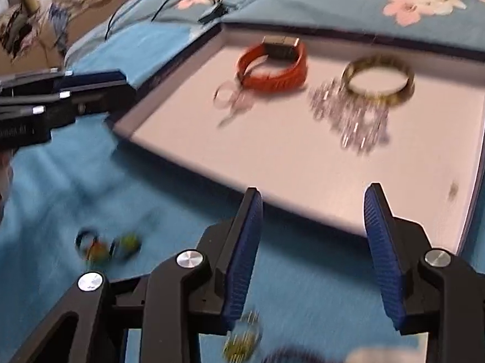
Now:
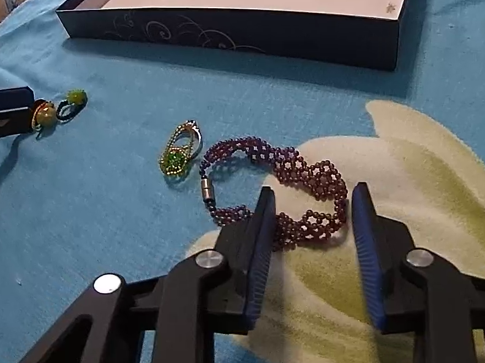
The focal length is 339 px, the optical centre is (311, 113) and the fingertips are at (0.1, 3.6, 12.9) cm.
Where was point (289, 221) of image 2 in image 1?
out of view
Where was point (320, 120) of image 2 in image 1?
[371, 327]
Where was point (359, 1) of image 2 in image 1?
[423, 180]
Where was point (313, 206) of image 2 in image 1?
out of view
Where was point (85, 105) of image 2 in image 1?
[138, 251]
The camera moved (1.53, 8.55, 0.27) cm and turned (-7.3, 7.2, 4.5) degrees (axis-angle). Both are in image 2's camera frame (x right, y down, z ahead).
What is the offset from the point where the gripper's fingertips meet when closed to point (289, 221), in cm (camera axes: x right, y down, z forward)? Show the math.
In image 1: out of view, so can't triangulate
Depth ≈ 12.5 cm
Right of the camera = (x - centre x) · depth / focal length = (289 - 311) · 12.5 / 339 = -0.8 cm
Down from the camera = (y - centre y) · depth / focal length = (221 - 113) · 12.5 / 339 = 4.0 cm
Offset = (right, down, depth) - fingertips = (-0.8, 4.0, 12.5) - (0.1, 3.6, 12.9) = (-0.9, 0.4, -0.4) cm
If I closed now, would that point be between the fingertips? yes
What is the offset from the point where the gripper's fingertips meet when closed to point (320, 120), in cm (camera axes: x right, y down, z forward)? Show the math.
In image 1: (371, 327)
Lens distortion: too large to triangulate
Depth ≈ 15.9 cm
Right of the camera = (x - centre x) · depth / focal length = (320 - 311) · 15.9 / 339 = 0.4 cm
Down from the camera = (y - centre y) · depth / focal length = (120 - 113) · 15.9 / 339 = 0.3 cm
Offset = (right, down, depth) - fingertips = (0.4, 0.3, 15.9) - (0.1, 3.6, 12.9) = (0.3, -3.3, 3.0) cm
If I closed now, would that point be between the fingertips? no
